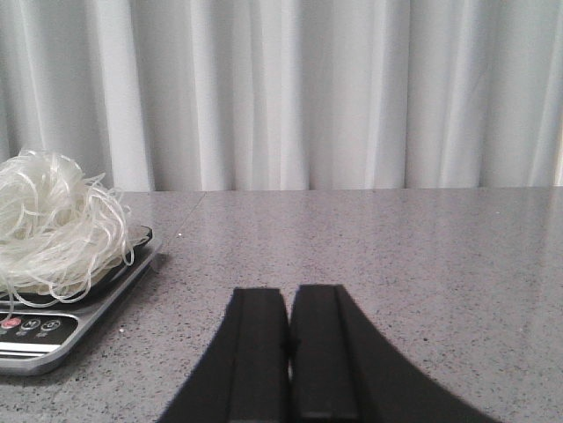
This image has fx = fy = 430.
(1) is point <462, 297> more distant from the lens than point <142, 159>
(Y/N)
Solution: N
(2) Which is the more distant of point <545, 276> and point <403, 229>?
Solution: point <403, 229>
(3) Roughly how far is point <545, 276> from point <462, 297> in the actual scene? [m]
Solution: 0.101 metres
(4) Find the distance between point <508, 30> and the camera. [m]
Solution: 0.660 metres
(5) does the camera sit more than 0.2 metres from point <411, 317>
(Y/N)
Solution: Y
(6) Distance from camera to point <349, 133>: does it exceed 1 metre? (Y/N)
Solution: N
